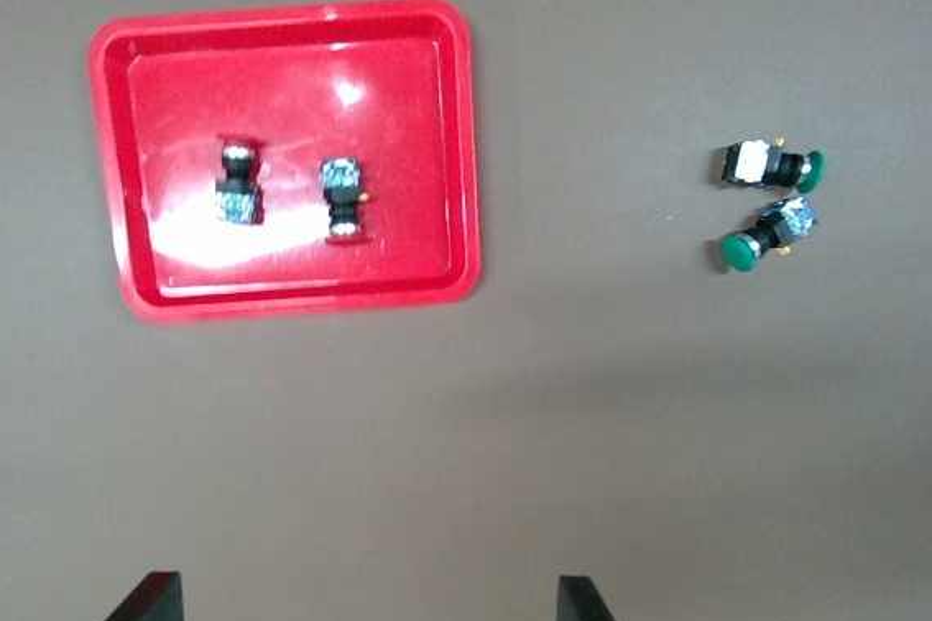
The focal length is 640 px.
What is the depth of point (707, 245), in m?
0.618
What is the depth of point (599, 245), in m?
0.616
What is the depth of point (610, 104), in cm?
59.2
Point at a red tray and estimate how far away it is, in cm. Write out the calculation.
Pixel: (364, 79)
Edges: (105, 173), (474, 148)
Span in the image = sqrt((474 - 105)**2 + (173 - 148)**2) = 370 px
Real span ~ 33.2 cm
Depth = focal length * real span / span in the image = 640 * 33.2 / 370 = 57.4 cm
